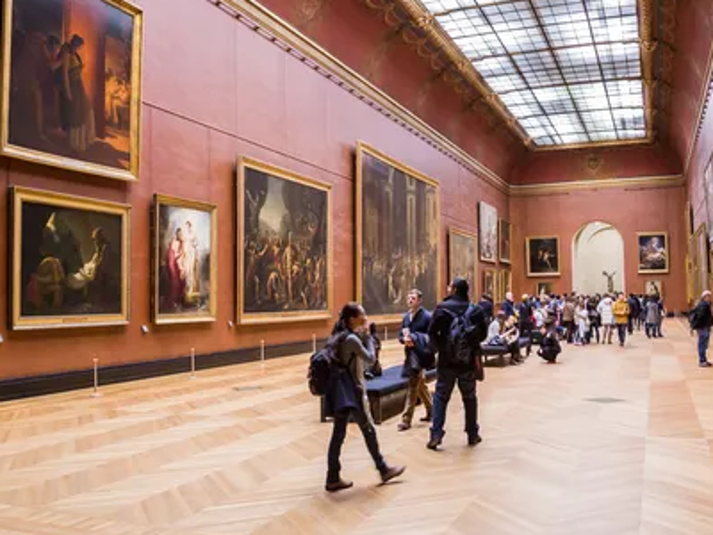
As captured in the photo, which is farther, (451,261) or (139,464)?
(451,261)

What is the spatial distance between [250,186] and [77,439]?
8.29 meters

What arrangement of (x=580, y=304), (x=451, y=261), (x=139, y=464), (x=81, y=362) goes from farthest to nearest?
(x=451, y=261), (x=580, y=304), (x=81, y=362), (x=139, y=464)

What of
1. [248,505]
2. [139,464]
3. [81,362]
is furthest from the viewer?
[81,362]

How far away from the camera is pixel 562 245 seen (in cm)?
3668

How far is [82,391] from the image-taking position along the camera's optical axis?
35.2ft

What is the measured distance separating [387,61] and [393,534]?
19.2 meters

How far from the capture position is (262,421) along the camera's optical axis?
8312 millimetres

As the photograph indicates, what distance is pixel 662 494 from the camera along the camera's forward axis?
5032mm

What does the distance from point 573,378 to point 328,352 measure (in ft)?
26.8

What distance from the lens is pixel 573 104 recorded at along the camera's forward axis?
29.8 metres

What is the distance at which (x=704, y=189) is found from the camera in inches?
812

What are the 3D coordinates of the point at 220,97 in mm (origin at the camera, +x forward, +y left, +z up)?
(14321, 2697, 3370)

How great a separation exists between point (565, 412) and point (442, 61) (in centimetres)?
1804

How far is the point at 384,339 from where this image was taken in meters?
22.0

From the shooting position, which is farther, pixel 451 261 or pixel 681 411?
pixel 451 261

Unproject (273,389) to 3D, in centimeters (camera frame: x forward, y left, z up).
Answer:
(1119, 129, -191)

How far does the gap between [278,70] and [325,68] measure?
2.35 metres

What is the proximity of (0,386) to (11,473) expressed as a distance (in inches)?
157

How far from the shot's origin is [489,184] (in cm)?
3355

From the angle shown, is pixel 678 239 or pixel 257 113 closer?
pixel 257 113

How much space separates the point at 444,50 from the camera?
77.1 feet

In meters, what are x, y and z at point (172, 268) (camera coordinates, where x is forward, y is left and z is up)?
(12.74, 3.25, -0.02)
